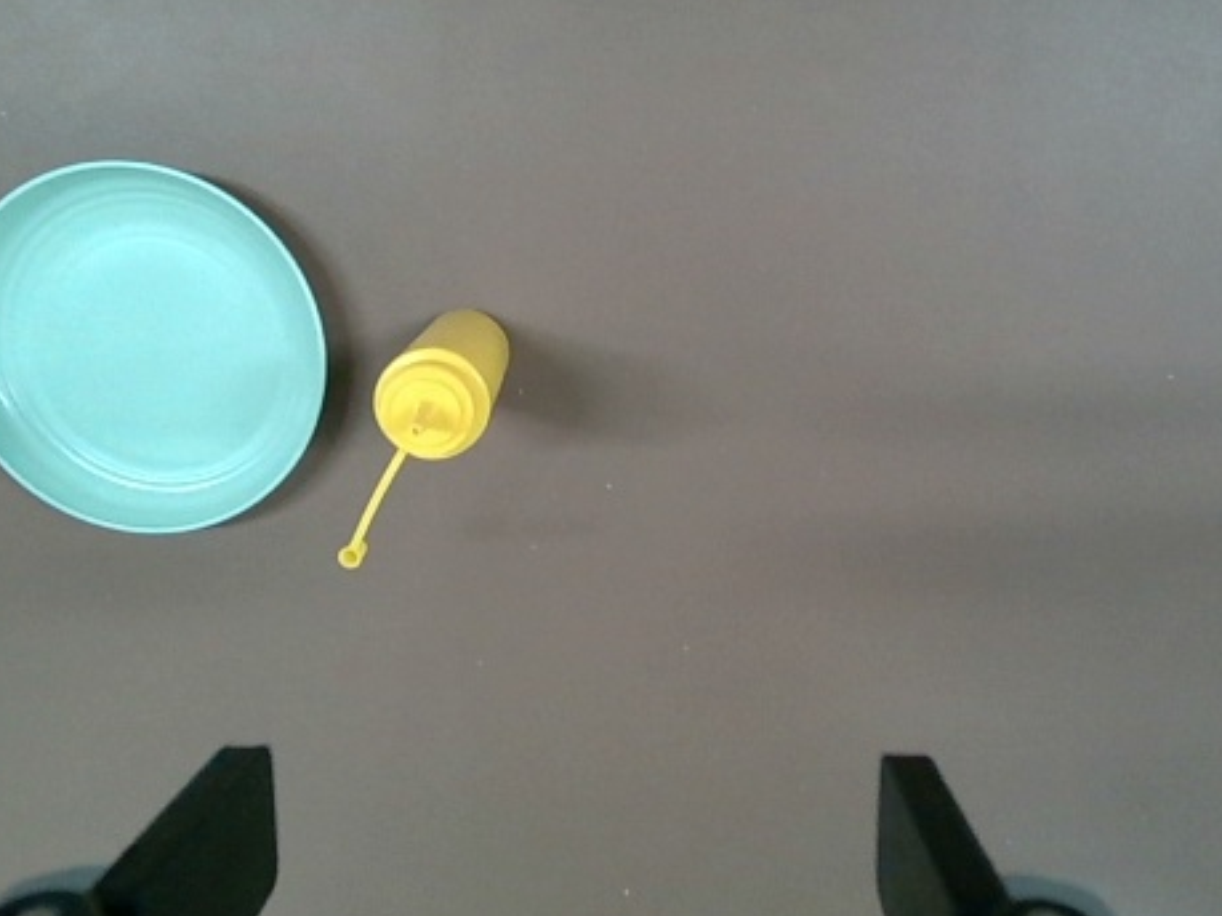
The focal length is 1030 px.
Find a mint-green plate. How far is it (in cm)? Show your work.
Location: (134, 350)
Edges: (134, 163), (134, 531)
Size in the image = 531 - 163 = 368 px
True size ~ 19.7 cm
Distance from the camera = focal length * true size / size in the image = 1030 * 19.7 / 368 = 55.1 cm
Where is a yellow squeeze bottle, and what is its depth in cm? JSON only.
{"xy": [437, 395], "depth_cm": 41.6}
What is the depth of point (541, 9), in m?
0.524
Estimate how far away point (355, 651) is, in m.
0.607
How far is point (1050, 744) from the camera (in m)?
0.625
